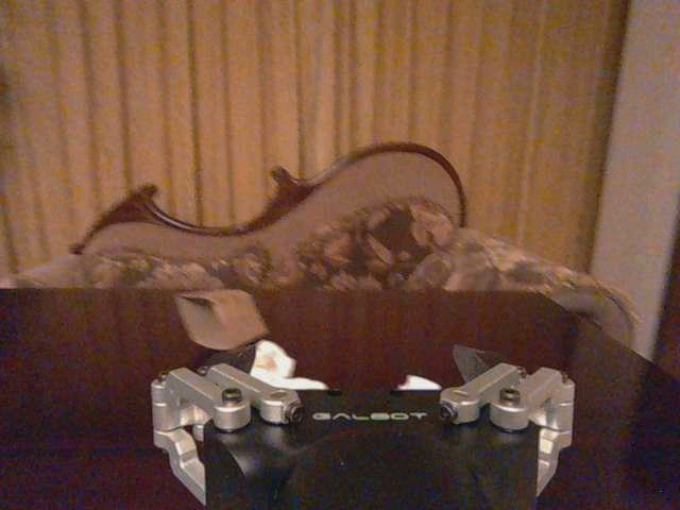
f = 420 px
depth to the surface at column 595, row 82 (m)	2.28
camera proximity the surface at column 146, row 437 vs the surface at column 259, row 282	surface at column 146, row 437
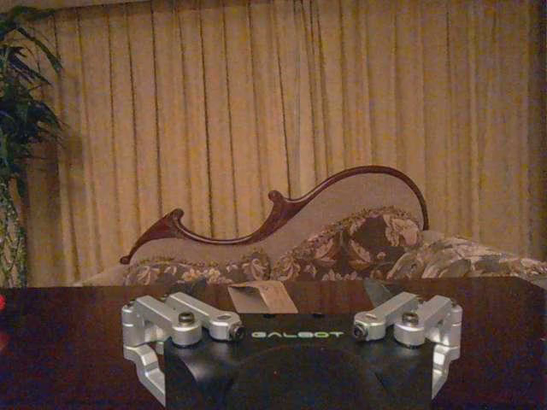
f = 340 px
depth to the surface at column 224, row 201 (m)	2.40
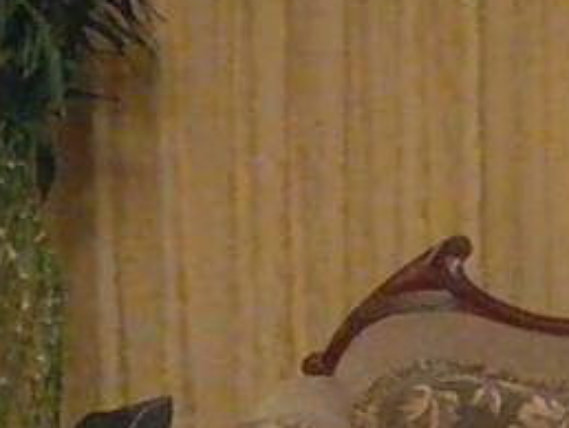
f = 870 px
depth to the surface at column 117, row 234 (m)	2.56
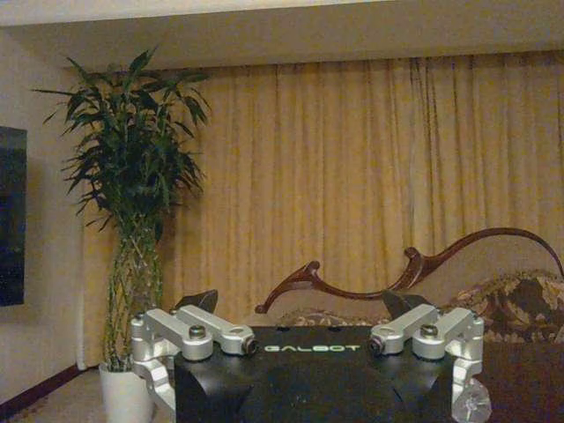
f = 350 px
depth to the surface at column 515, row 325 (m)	1.60
